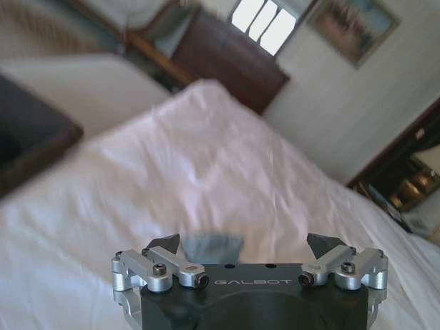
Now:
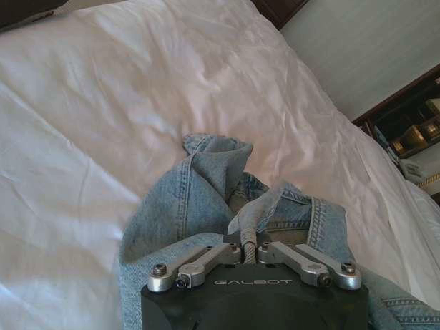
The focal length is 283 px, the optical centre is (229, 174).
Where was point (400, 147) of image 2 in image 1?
[398, 202]
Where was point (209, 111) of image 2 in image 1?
[203, 209]
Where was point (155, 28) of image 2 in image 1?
[150, 146]
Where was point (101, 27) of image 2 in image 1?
[105, 157]
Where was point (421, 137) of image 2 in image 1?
[415, 190]
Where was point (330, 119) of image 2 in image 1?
[322, 189]
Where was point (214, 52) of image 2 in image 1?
[203, 153]
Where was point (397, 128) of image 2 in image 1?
[392, 183]
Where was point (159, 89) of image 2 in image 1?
[156, 199]
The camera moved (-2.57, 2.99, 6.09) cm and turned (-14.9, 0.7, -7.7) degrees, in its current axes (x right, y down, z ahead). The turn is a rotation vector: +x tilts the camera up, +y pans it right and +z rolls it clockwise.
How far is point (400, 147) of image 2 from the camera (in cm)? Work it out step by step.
In image 1: (398, 202)
Lens distortion: small
With the camera's turn undone = (398, 202) rotated by (14.9, -0.7, 7.7) degrees = (393, 150)
Parallax in x = 393 - 400 = -7 px, too small to triangulate
Depth ~ 244.2 cm
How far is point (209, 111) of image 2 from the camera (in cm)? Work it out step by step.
In image 1: (203, 209)
Lens distortion: small
With the camera's turn undone = (203, 209) rotated by (14.9, -0.7, 7.7) degrees = (200, 131)
Parallax in y = 131 - 111 = 20 px
Pixels from centre = 131 - 174 = -43 px
Depth = (focal length * move down - pixels from centre * move ahead) / parallax = (283 * 2.99 - (-43) * 6.09) / 20 = (846.17 - (-261.87)) / 20 = 1108.04 / 20 = 55.4 cm
